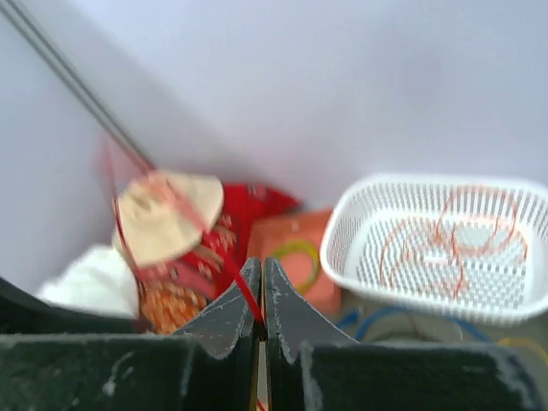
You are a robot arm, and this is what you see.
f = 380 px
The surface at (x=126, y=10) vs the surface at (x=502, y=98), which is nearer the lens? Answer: The surface at (x=502, y=98).
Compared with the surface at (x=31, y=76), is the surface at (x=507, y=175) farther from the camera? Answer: No.
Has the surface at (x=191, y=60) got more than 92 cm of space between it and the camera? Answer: No.
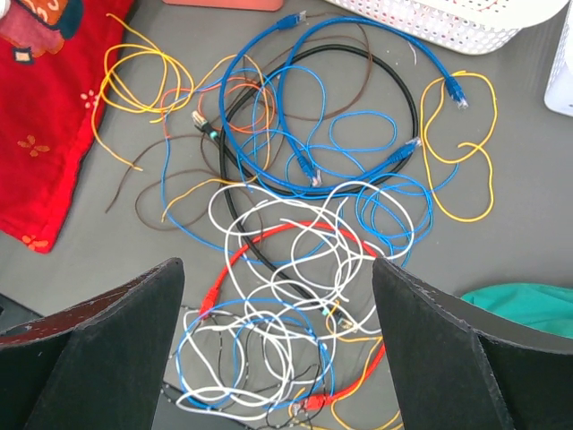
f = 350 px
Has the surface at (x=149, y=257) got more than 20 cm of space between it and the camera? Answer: Yes.
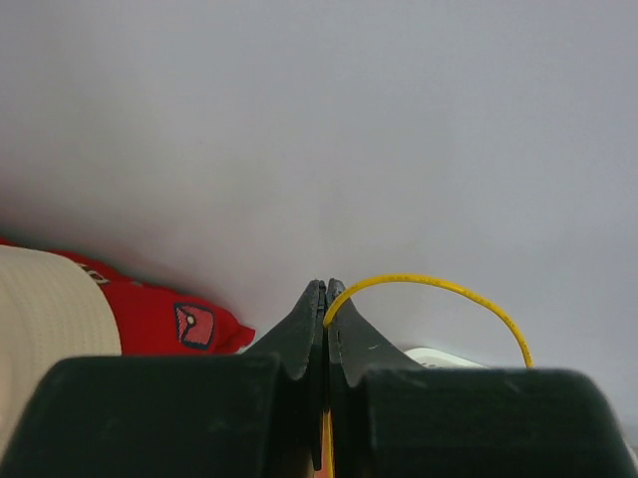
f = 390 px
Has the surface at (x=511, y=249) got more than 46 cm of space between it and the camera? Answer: No.
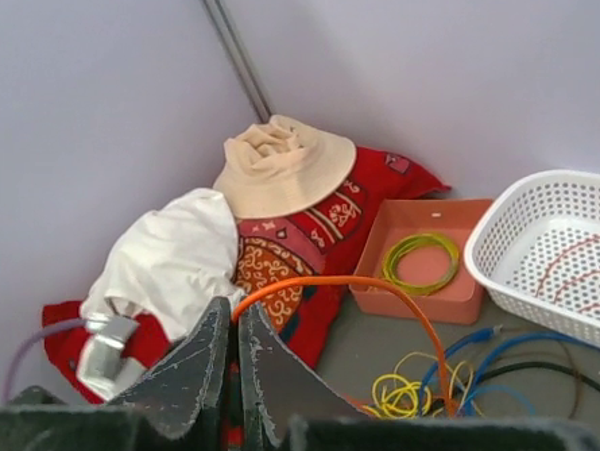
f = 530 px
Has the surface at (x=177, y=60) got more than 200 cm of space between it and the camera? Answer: No.
